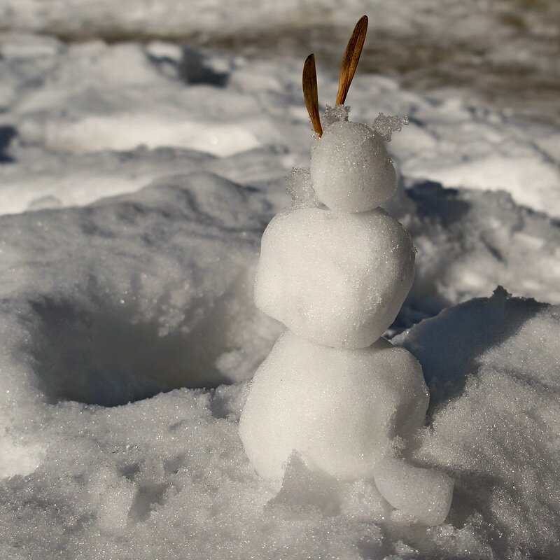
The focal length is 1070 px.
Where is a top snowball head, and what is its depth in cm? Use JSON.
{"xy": [351, 168], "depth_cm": 44.0}
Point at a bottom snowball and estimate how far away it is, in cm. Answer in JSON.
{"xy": [330, 407], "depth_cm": 46.0}
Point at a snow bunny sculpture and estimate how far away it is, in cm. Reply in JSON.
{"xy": [341, 317], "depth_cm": 45.4}
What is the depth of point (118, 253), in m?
0.685
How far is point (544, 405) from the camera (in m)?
0.515
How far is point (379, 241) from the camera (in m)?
0.452
